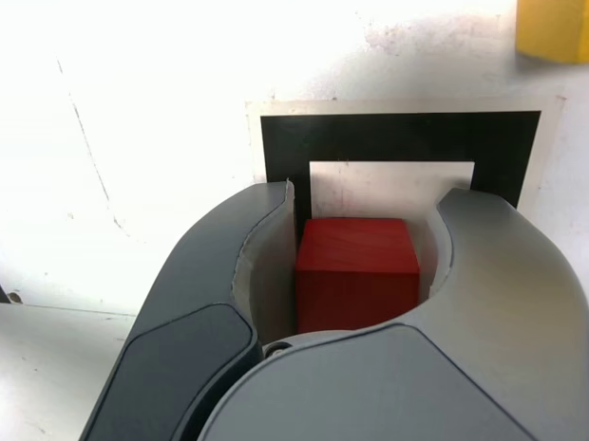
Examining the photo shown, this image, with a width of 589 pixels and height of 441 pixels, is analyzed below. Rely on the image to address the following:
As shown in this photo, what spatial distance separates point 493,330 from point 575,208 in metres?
0.106

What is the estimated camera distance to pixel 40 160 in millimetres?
168

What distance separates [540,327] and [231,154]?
0.119m

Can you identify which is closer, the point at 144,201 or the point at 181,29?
the point at 181,29

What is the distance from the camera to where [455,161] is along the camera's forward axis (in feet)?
0.448

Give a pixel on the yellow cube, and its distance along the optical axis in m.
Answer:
[559, 24], 0.088 m

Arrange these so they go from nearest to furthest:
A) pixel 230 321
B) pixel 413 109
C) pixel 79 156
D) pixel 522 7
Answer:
pixel 230 321 < pixel 522 7 < pixel 413 109 < pixel 79 156

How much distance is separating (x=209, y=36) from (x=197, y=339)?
0.352ft

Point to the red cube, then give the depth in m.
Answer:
(354, 270), 0.118 m

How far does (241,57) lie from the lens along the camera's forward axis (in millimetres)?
131

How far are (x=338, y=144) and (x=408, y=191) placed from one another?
0.033 meters

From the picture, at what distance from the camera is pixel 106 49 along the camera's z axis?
0.138m

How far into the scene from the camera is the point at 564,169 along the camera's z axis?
0.131 m

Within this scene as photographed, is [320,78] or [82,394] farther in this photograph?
[82,394]

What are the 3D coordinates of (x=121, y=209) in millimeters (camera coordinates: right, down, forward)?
(-81, -5, 173)

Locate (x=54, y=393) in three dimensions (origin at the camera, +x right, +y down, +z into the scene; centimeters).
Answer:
(-17.3, 12.5, 26.4)

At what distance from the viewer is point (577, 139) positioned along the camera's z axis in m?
0.126

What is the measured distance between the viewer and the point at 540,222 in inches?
5.59

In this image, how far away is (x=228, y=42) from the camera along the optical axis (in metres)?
0.130
